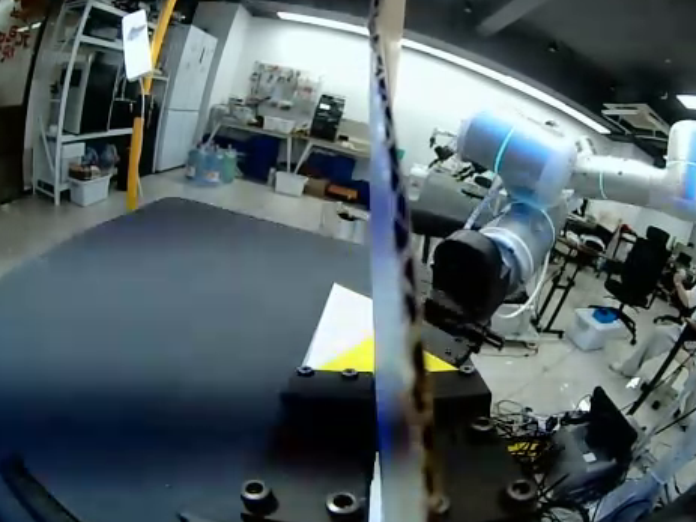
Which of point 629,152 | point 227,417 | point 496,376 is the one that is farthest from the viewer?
point 629,152

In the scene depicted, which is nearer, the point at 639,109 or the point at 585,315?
the point at 585,315

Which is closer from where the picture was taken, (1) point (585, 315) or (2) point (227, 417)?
(2) point (227, 417)

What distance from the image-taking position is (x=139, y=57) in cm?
69.3

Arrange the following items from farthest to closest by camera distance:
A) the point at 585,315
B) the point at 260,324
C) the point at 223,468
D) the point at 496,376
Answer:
the point at 585,315, the point at 496,376, the point at 260,324, the point at 223,468

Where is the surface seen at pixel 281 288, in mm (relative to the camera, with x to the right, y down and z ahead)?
(-102, 43, 483)

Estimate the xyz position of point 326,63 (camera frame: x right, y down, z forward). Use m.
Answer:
(-0.405, -2.999, 4.212)

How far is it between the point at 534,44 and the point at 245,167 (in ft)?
15.765

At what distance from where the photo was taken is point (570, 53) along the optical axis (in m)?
3.066

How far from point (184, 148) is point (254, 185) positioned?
1219 millimetres

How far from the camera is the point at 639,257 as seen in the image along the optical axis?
2.208 metres

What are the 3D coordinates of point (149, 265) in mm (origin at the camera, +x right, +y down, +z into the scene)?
(-310, 16, 426)

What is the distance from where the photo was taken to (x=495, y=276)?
280 mm

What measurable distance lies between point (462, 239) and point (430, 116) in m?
4.759

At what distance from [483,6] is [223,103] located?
405.7 centimetres

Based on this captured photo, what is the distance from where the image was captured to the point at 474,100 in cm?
423.6

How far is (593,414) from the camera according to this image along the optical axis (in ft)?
2.451

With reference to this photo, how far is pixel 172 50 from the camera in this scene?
286.0cm

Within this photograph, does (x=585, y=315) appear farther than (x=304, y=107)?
No

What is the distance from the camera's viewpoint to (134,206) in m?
0.924

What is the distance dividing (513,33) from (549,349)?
14.447 ft

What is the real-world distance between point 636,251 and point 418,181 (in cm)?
273.6

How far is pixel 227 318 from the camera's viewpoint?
1.252 feet
